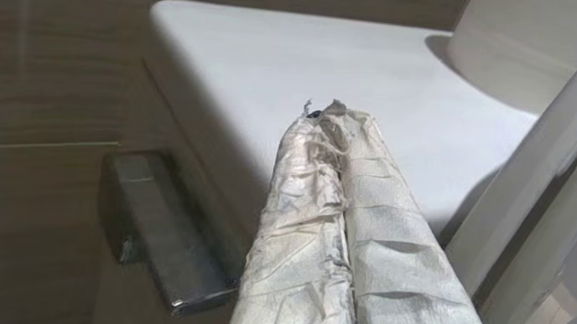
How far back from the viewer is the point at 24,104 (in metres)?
0.408

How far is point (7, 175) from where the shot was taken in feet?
1.467

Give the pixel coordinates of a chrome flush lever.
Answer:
(163, 232)

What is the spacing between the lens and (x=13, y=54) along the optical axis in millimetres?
376

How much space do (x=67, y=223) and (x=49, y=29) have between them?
0.209 metres

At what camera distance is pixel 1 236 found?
489 mm

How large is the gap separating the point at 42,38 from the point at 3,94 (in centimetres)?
5.4

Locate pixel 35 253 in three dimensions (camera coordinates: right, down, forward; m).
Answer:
(-0.247, 0.089, 0.521)

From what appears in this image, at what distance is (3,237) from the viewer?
490mm

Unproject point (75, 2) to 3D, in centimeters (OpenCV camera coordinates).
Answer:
(-15.0, -11.2, 37.4)

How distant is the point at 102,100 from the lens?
1.447 ft

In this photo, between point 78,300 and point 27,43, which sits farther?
point 78,300

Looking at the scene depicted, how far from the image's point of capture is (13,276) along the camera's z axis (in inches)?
20.77

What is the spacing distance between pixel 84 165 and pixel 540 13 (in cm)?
37.6

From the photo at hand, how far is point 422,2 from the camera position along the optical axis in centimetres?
54.7

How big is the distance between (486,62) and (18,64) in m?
0.321
